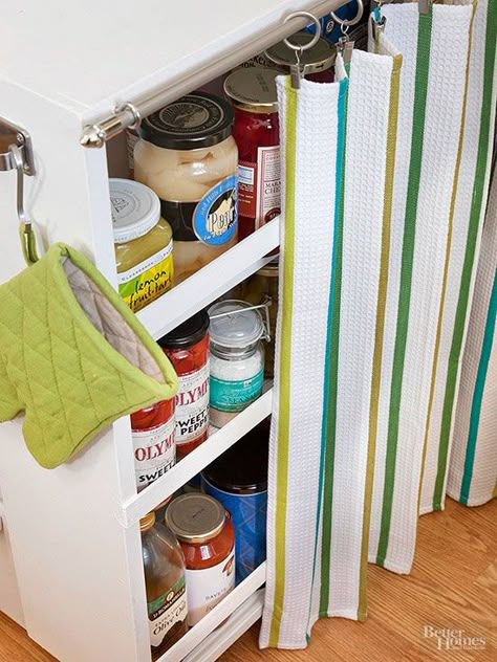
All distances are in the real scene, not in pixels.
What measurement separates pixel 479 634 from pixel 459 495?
266 millimetres

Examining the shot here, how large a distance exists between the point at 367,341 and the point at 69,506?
1.36 feet

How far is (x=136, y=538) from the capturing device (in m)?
1.15

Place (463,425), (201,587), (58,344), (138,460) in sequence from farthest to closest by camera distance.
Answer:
1. (463,425)
2. (201,587)
3. (138,460)
4. (58,344)

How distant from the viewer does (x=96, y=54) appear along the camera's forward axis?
914 millimetres

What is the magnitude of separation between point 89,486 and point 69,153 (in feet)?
1.37

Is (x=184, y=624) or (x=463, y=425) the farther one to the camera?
(x=463, y=425)

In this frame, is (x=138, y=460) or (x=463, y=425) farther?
(x=463, y=425)

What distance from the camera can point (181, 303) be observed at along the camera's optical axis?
1022 mm

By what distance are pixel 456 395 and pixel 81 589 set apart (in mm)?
653

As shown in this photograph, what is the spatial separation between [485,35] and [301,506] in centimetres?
64

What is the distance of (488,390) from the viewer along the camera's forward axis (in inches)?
62.8

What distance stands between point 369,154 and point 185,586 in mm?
608

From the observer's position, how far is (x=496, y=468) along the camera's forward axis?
5.56ft

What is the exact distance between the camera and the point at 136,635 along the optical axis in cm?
123

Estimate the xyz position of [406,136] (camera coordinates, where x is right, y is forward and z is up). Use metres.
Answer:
(0.18, 1.18, 0.23)

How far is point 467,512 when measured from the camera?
1723mm

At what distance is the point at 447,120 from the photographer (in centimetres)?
119

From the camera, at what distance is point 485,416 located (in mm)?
1623

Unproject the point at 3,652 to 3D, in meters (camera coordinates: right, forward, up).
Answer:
(-0.36, 1.50, -0.48)

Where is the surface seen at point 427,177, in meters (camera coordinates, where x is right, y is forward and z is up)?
(0.22, 1.23, 0.19)

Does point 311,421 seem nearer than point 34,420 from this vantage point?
No

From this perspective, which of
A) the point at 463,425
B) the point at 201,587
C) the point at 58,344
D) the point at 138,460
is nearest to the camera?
the point at 58,344
